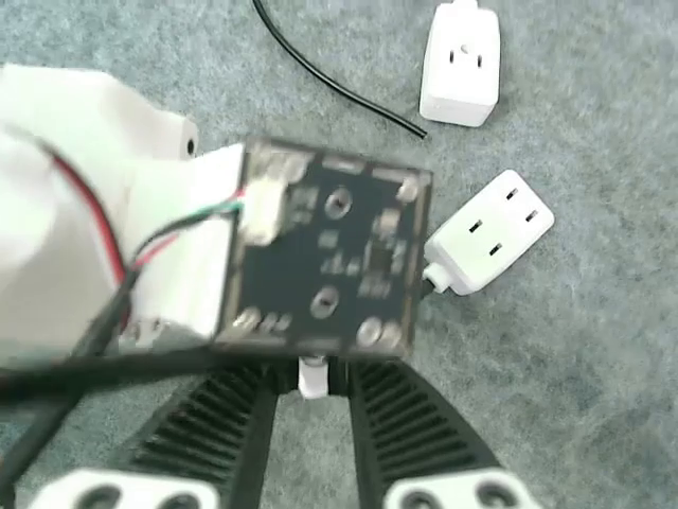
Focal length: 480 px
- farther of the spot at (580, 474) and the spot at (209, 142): The spot at (209, 142).
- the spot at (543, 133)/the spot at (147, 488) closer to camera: The spot at (147, 488).
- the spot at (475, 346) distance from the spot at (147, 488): 17.5 cm.
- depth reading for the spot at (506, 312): 22.4 cm.
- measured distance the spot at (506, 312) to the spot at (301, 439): 11.0 cm.
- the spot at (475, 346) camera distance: 22.1 cm.
